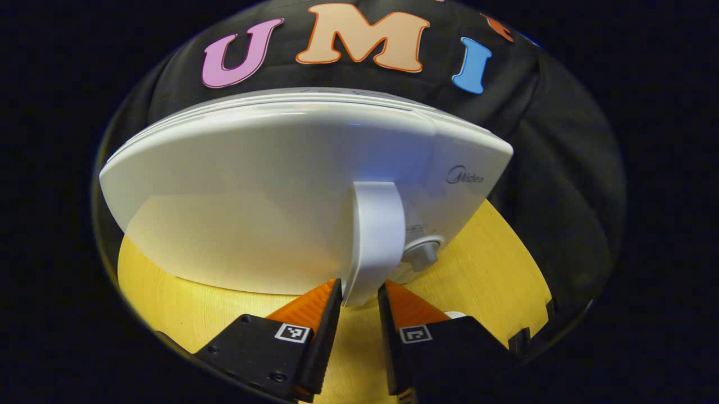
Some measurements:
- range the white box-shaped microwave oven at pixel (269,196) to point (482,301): 34 cm
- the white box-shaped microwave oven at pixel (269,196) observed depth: 8 cm
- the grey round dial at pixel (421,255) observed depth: 13 cm
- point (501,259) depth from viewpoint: 28 cm
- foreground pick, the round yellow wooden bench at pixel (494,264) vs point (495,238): the round yellow wooden bench at pixel (494,264)
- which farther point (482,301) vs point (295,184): point (482,301)
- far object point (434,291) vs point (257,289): point (434,291)
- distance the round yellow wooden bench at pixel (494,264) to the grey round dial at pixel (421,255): 28 cm
